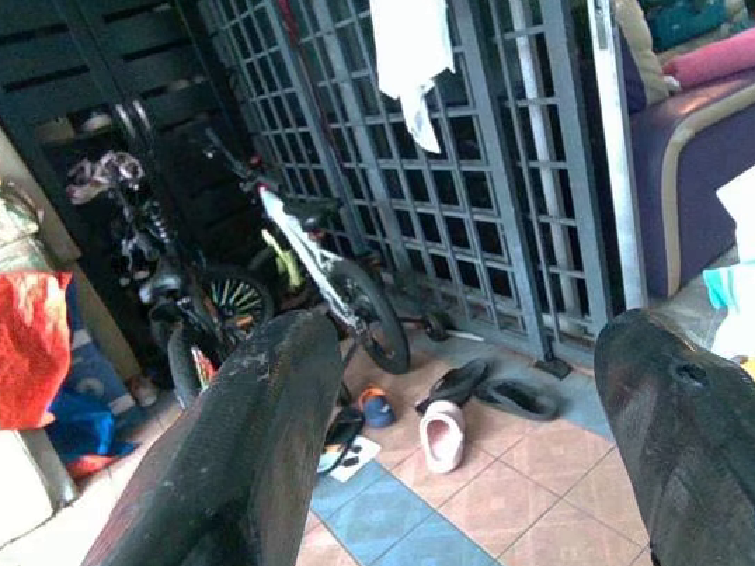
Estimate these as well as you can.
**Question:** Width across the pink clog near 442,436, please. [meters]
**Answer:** 0.10 m

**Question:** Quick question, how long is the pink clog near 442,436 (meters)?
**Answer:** 0.17 m

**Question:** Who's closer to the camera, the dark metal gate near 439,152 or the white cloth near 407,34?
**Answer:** the white cloth

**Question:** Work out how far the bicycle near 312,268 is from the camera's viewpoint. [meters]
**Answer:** 1.76 m

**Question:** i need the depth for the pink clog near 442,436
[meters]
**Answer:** 1.32 m

